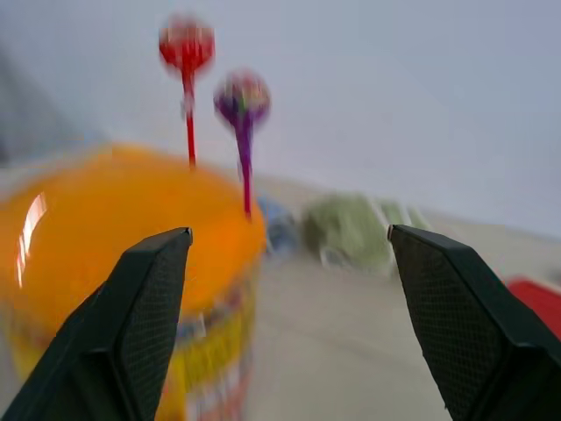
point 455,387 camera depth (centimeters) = 7
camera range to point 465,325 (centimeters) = 7
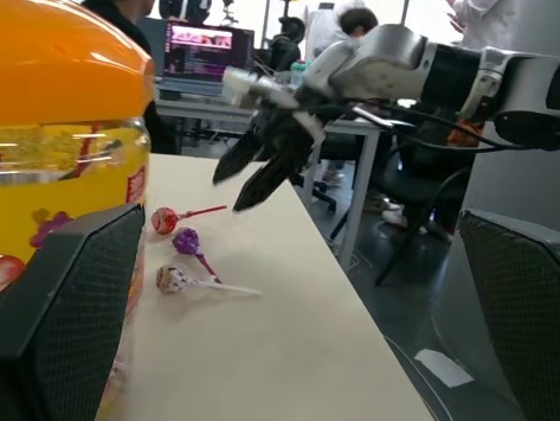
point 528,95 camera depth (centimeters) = 39
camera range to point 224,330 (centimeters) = 38
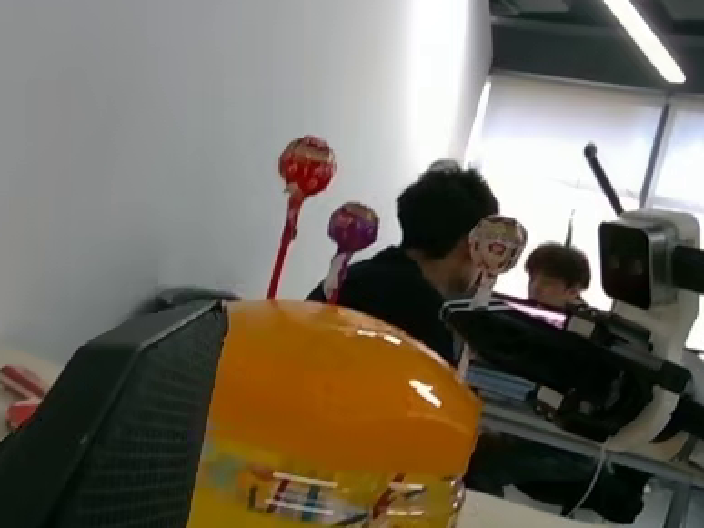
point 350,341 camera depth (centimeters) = 28
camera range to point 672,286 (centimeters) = 37
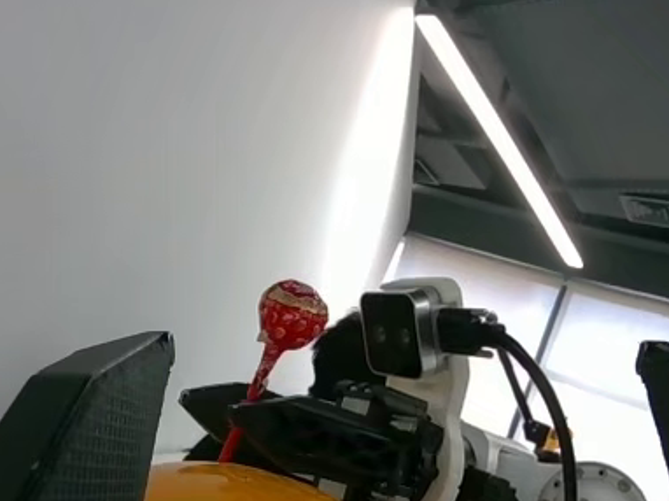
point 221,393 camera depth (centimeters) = 31
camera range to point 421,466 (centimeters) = 29
